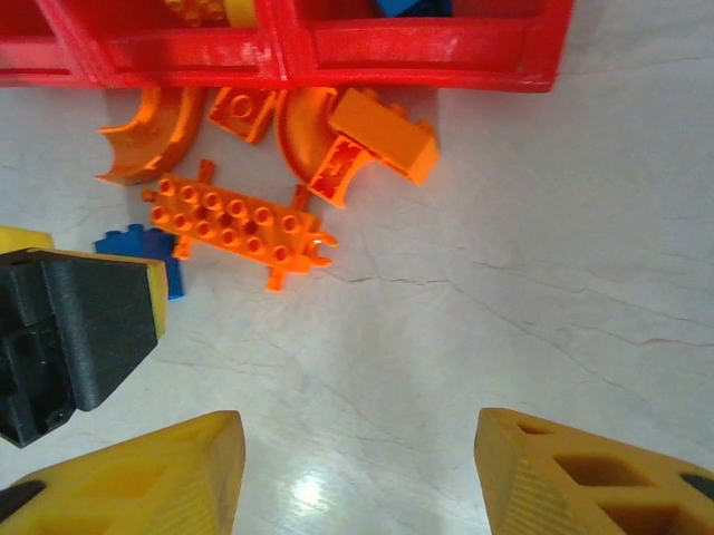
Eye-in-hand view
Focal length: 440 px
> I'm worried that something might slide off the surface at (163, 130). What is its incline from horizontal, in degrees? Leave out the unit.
13
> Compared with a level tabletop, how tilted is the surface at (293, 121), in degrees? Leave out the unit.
8
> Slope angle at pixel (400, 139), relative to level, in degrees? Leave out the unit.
0
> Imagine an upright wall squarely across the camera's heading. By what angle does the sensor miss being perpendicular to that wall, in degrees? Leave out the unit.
16
